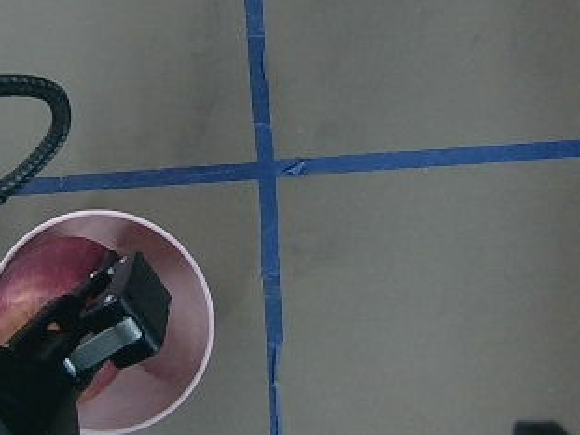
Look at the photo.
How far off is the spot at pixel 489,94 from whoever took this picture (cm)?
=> 50.3 centimetres
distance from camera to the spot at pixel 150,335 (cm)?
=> 32.8 centimetres
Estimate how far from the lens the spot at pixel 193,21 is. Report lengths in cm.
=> 47.9 centimetres
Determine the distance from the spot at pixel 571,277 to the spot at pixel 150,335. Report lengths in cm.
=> 29.0 centimetres
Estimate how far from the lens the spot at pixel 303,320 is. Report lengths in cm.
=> 51.3 centimetres
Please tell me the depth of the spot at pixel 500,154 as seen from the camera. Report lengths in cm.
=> 51.0 centimetres
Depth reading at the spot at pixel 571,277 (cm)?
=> 52.5 centimetres
